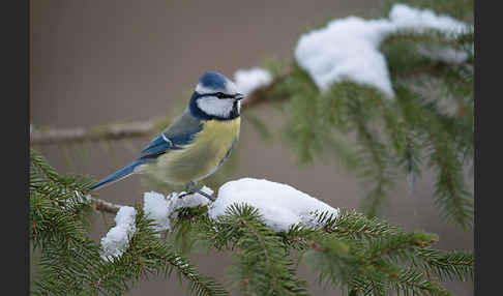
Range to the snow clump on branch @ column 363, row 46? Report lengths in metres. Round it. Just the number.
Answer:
0.48
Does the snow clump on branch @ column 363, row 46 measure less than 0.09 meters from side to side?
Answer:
Yes
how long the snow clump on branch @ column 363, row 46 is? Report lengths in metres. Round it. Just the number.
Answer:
0.12
